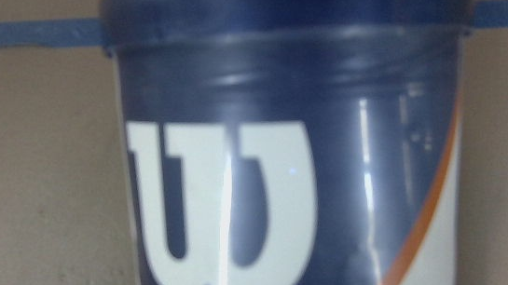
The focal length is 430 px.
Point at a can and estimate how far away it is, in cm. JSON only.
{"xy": [290, 98], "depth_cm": 8.5}
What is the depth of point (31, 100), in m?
0.160
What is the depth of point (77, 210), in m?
0.167
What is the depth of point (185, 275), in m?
0.095
